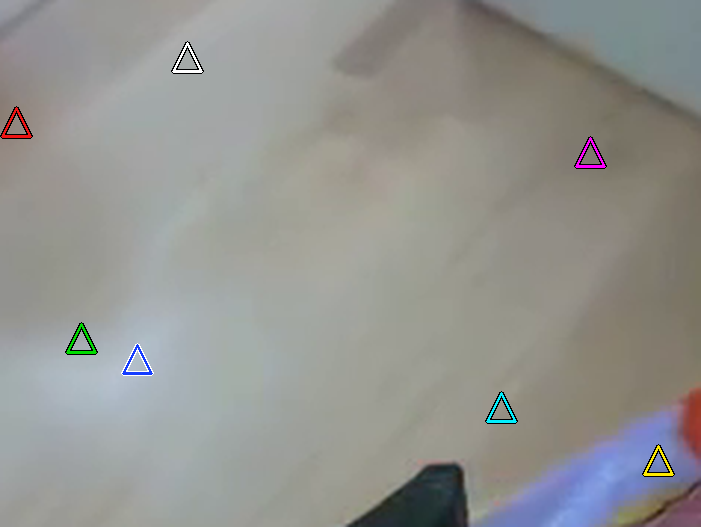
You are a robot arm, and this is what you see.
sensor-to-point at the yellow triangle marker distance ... 12.3 cm
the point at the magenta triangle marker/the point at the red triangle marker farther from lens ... the point at the red triangle marker
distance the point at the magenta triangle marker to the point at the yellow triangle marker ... 7.8 cm
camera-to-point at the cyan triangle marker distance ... 15.6 cm
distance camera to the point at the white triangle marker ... 24.1 cm
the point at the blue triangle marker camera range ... 18.7 cm
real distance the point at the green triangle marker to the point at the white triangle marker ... 7.9 cm
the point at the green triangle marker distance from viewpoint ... 19.4 cm
